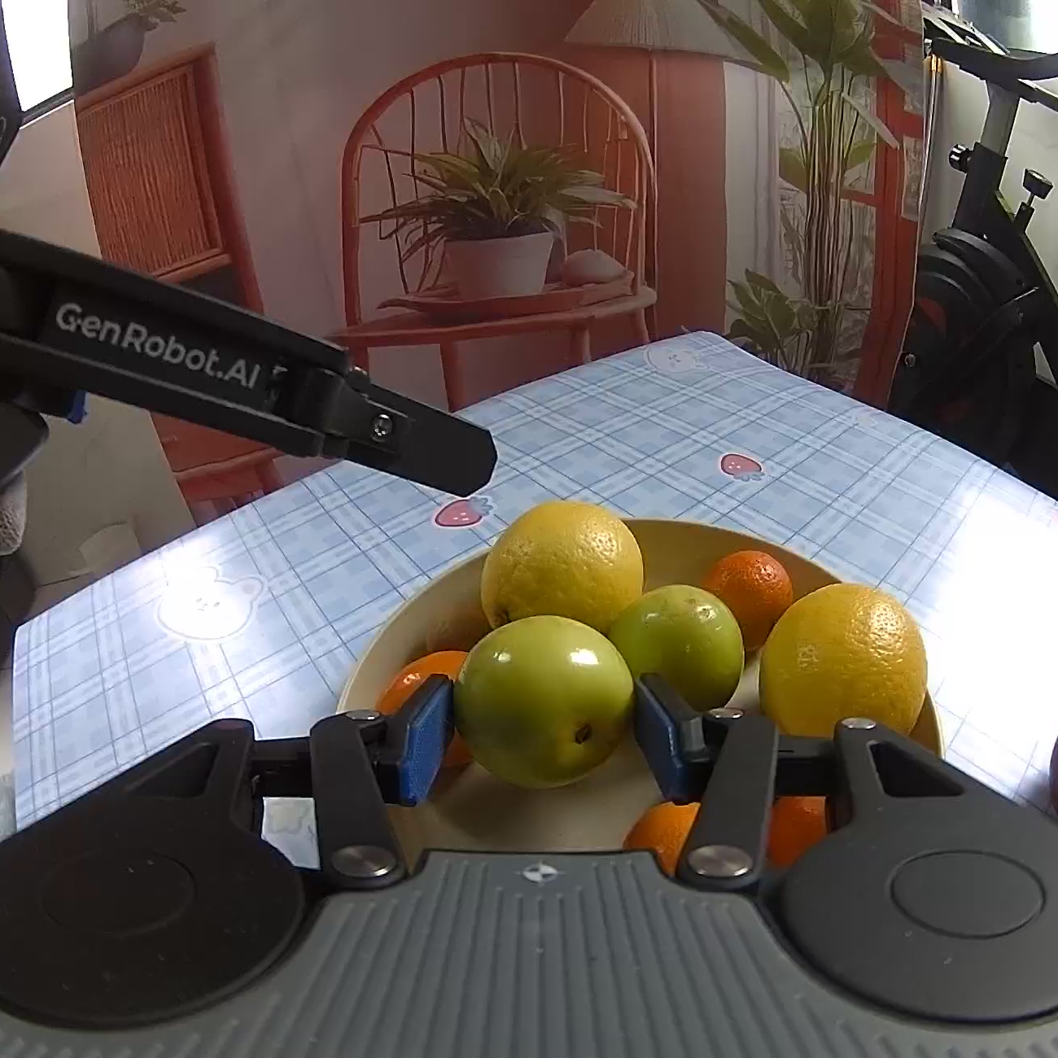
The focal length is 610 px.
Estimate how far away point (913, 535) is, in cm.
27.2
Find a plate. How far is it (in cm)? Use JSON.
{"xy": [474, 810], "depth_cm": 17.8}
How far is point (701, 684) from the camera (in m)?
0.170
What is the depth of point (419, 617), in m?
0.225
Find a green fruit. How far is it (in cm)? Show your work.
Pixel: (542, 692)
Endpoints: (465, 743), (621, 658)
Size in pixels = √((621 − 465)² + (743 − 658)²) = 178 px
Actual size ≈ 3.8 cm
Distance from the camera = focal length × actual size ÷ size in pixels = 610 × 3.8 ÷ 178 = 13.0 cm
